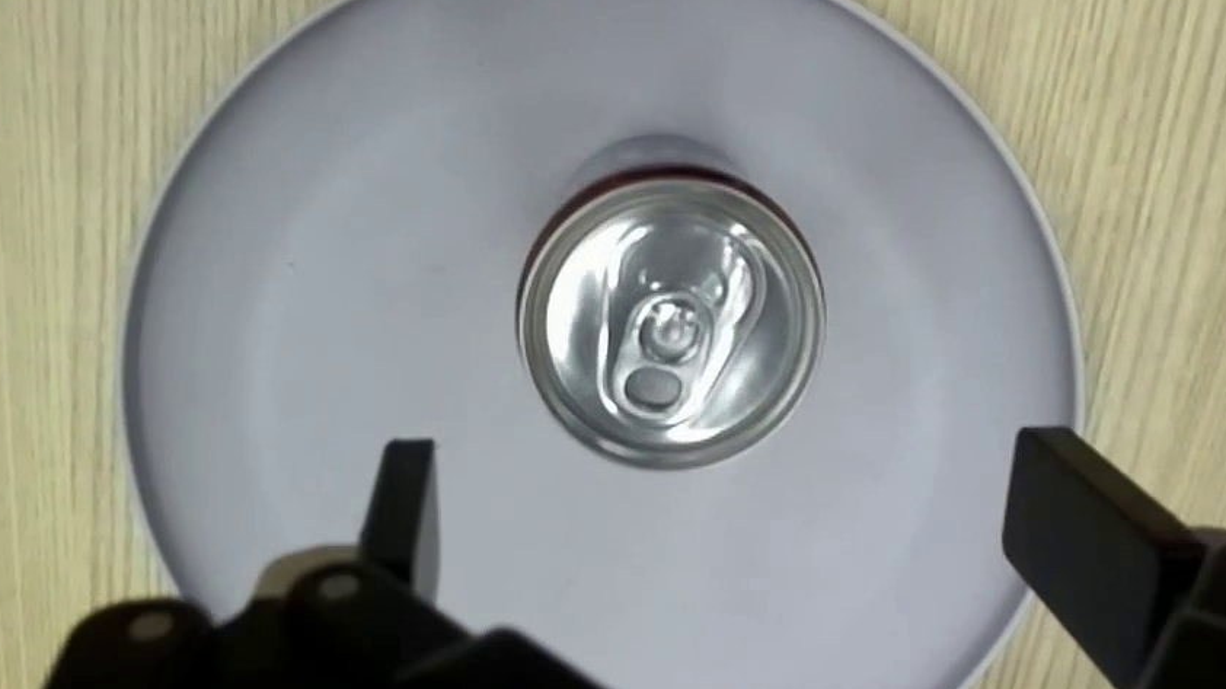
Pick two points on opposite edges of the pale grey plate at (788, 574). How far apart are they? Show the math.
Physical size: about 25.4 cm
Opposite edges: (157, 209), (1078, 420)
Size in the image = sqrt((1078 - 157)^2 + (420 - 209)^2) = 945 px
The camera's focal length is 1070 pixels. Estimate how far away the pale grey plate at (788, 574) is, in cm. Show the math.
Depth = focal length * physical size / size in the image = 1070 * 25.4 / 945 = 28.8 cm
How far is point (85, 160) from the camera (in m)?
0.303
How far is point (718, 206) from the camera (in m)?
0.185
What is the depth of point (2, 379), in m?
0.326
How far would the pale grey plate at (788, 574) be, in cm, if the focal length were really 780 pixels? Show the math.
Depth = focal length * physical size / size in the image = 780 * 25.4 / 945 = 21.0 cm
